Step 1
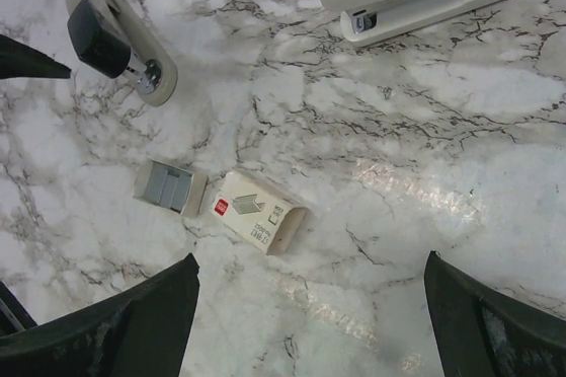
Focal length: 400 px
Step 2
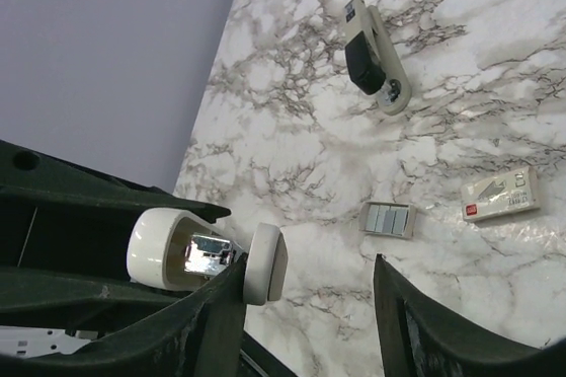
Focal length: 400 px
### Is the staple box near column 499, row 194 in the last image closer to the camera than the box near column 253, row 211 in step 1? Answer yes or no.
no

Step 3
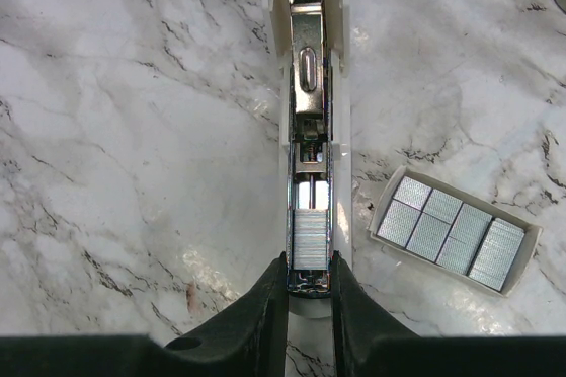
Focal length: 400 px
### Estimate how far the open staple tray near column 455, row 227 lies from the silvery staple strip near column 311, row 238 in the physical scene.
approximately 5.8 cm

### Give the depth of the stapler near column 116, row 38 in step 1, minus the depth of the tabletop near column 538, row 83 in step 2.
-4.3 cm

